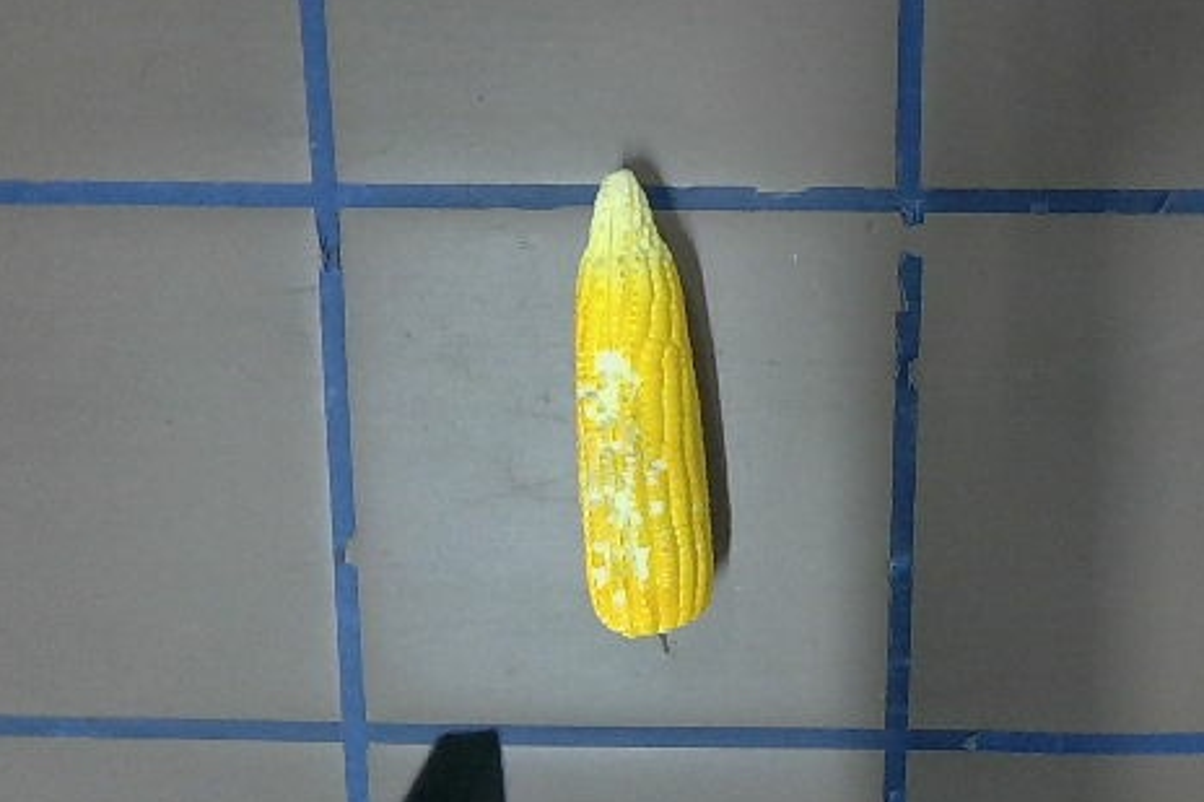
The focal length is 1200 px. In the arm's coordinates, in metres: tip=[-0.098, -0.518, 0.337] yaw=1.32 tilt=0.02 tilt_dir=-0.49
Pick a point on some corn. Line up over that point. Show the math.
Corn: at (642, 471)
Where the gripper would land: (808, 347)
Gap right in the image ≈ -0.065 m
Gap up in the image ≈ -0.040 m
Image right, in the arm's axes = (cos(yaw), sin(yaw)) = (cos(1.32), sin(1.32)) = (0.248, 0.969)
Image up, in the arm's axes = (-sin(yaw), cos(yaw)) = (-0.969, 0.248)
Move = gap right * image right + gap up * image up = -0.065 * (0.248, 0.969) + (-0.040) * (-0.969, 0.248) = (0.023, -0.073) m
Goal = tip + move = (-0.098, -0.518) + (0.023, -0.073) = (-0.075, -0.591) m
Length of the move = sqrt(0.023^2 + (-0.073)^2) = 0.077 m
Lined up before the move (within 0.02 m)? 0.077 >= 0.02, so no
